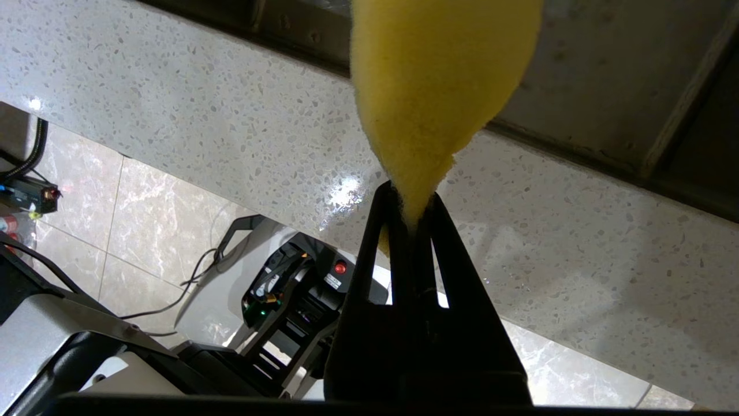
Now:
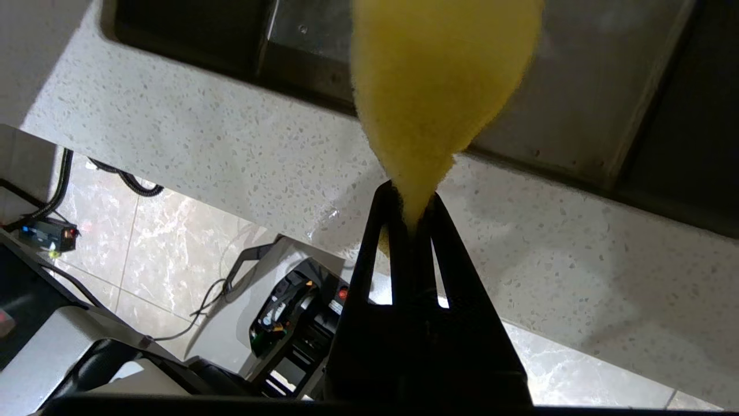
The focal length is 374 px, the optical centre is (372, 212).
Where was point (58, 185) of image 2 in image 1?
[35, 142]
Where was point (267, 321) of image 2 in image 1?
[259, 292]
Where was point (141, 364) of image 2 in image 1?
[126, 360]
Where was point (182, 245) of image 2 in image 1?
[171, 210]
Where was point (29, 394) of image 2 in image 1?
out of view
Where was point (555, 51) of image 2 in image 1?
[603, 18]
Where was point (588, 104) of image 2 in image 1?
[634, 82]
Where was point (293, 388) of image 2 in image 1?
[287, 361]
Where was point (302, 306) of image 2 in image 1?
[296, 278]
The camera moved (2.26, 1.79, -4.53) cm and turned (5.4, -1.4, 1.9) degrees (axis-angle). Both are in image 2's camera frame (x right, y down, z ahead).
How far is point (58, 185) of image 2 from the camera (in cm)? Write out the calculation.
In image 1: (35, 142)
Lens distortion: small
With the camera's turn undone = (35, 142) rotated by (-5.4, 1.4, -1.9) degrees = (53, 190)
Disparity in x = 53 - 58 = -5 px, too small to triangulate
Estimated depth: about 142.8 cm
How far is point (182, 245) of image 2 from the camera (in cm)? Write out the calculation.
In image 1: (171, 210)
Lens distortion: small
With the camera's turn undone = (171, 210) rotated by (-5.4, 1.4, -1.9) degrees = (182, 252)
Disparity in y = 252 - 245 = 7 px, too small to triangulate
Estimated depth: about 136.6 cm
